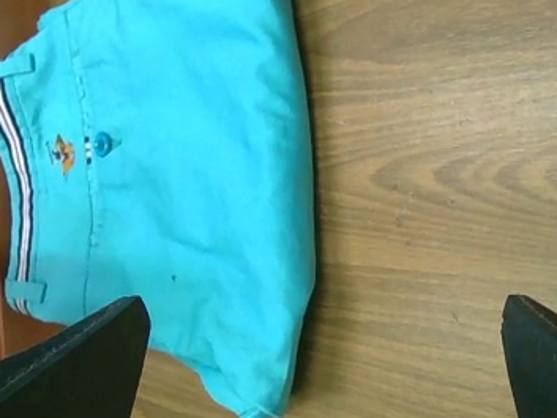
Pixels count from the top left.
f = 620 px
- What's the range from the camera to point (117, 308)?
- I'd estimate 0.140 meters.
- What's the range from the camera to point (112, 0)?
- I'd estimate 0.401 meters.
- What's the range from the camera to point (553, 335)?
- I'd estimate 0.109 meters.
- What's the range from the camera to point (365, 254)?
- I'd estimate 0.303 meters.
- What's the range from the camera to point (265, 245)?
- I'd estimate 0.309 meters.
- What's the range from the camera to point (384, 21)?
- I'd estimate 0.287 meters.
